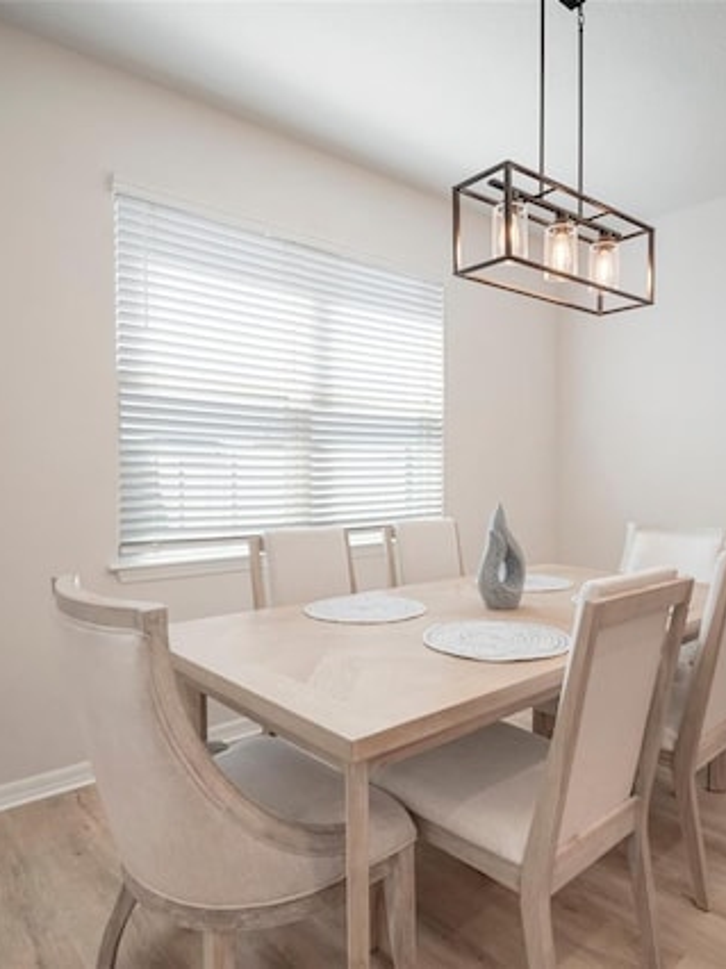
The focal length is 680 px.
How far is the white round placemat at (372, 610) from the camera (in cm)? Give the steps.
Endpoints: (304, 608), (426, 608)
Real size: about 36.6 cm
Size in pixels = 426 - 304 = 122 px
Distance from the camera = focal length * real size / size in pixels = 680 * 36.6 / 122 = 204.0 cm
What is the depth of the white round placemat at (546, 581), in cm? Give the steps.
Endpoints: (523, 583), (574, 583)
Real size: about 18.4 cm
Size in pixels = 574 - 523 = 51 px
Distance from the camera = focal length * real size / size in pixels = 680 * 18.4 / 51 = 245.3 cm
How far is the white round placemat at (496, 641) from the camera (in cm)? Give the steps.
Endpoints: (423, 641), (570, 641)
Real size: about 36.2 cm
Size in pixels = 570 - 423 = 147 px
Distance from the camera = focal length * real size / size in pixels = 680 * 36.2 / 147 = 167.5 cm
